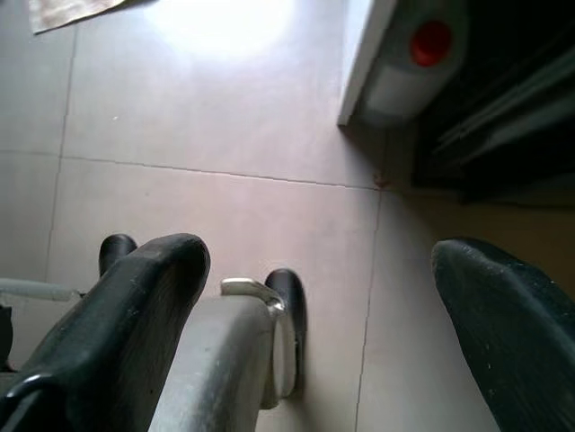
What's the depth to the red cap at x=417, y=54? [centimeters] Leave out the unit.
38.0

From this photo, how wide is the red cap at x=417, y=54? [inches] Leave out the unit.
1.6

